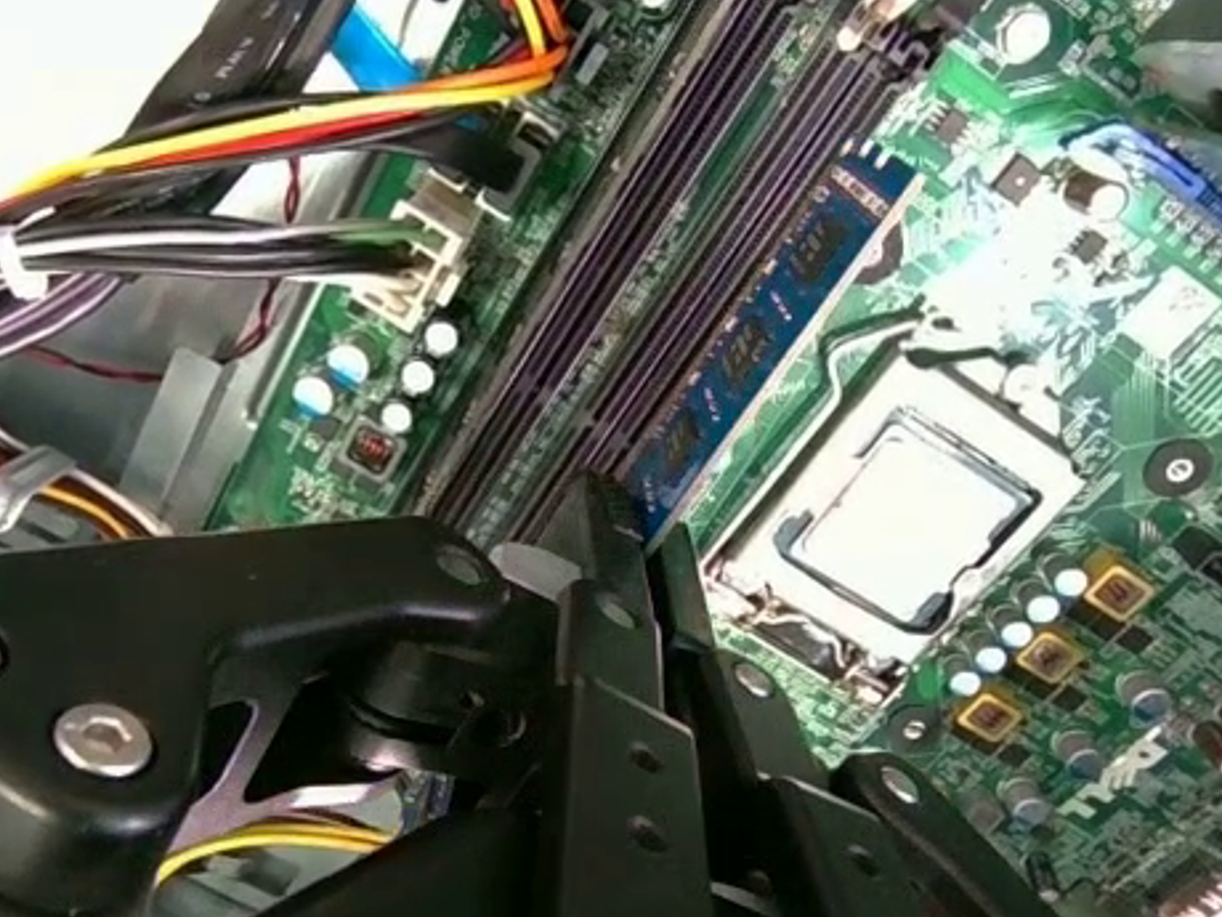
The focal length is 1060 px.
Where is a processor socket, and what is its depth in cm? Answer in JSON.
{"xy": [923, 487], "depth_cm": 20.1}
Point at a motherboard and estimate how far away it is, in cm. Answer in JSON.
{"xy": [1005, 394], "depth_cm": 19.2}
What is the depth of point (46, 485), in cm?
19.8
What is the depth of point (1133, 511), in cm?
20.5
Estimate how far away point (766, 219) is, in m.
0.18
